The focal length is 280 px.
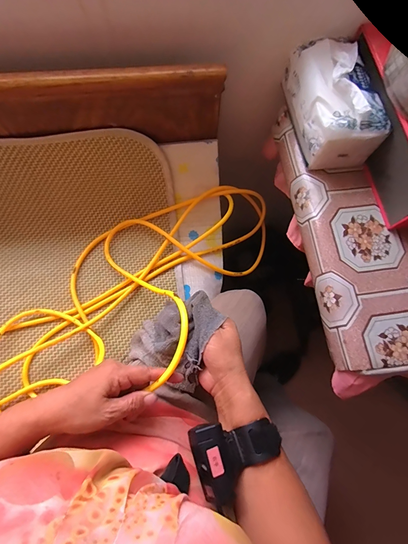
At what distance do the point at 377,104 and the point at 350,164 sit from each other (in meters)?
0.08

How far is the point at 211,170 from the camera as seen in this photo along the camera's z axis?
51.1 cm

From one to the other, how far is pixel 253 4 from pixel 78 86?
255 mm

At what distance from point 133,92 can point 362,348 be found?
452 mm

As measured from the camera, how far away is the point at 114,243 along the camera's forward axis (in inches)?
21.56

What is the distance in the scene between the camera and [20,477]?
205mm

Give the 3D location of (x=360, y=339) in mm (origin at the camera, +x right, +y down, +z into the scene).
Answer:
(193, 83, 350)

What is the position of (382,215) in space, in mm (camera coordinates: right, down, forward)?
(252, -80, 402)

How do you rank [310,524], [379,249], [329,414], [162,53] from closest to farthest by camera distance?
[310,524]
[379,249]
[162,53]
[329,414]

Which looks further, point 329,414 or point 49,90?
point 329,414

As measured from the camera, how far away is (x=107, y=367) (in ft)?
1.01

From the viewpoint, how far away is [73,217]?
1.777ft

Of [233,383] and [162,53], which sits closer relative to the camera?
[233,383]

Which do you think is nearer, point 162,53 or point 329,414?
point 162,53

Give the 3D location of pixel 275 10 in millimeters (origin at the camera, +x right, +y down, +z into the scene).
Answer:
(96, -351, 381)

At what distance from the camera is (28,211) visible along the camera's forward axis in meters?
0.53

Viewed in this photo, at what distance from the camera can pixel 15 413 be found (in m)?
0.28

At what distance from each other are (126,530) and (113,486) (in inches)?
1.30

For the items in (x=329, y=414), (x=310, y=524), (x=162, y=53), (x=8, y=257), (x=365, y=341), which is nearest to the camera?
(x=310, y=524)

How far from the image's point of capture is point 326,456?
0.51 meters

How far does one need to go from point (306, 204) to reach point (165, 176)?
0.25 meters

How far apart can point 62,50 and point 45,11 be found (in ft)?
0.23

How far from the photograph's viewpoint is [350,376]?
1.191 ft
